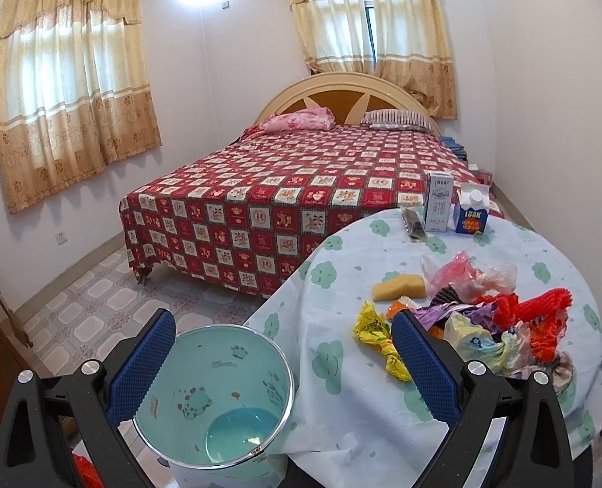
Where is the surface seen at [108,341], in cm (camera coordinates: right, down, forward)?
(-96.0, 50.3, 104.1)

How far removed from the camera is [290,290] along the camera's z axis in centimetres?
62.2

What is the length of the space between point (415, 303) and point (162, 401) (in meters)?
0.405

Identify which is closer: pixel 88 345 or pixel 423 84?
pixel 88 345

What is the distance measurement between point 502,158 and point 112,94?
11.459 feet

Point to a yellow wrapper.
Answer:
[379, 337]

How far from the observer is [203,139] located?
2730mm

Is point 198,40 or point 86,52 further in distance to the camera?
point 198,40

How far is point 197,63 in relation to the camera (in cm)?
236.2

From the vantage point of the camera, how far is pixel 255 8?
6.777 feet

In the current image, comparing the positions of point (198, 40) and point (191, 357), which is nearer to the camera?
point (191, 357)

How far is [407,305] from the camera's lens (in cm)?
36.0

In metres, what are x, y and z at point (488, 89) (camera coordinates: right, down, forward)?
(1.847, -1.460, 1.806)

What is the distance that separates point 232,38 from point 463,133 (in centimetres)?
266.5

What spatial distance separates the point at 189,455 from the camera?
0.303m

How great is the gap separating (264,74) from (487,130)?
7.853 ft

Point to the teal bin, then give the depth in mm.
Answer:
(217, 391), 418 mm

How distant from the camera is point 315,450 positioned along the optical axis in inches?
8.53

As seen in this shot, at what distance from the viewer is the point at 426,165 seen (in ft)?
3.381
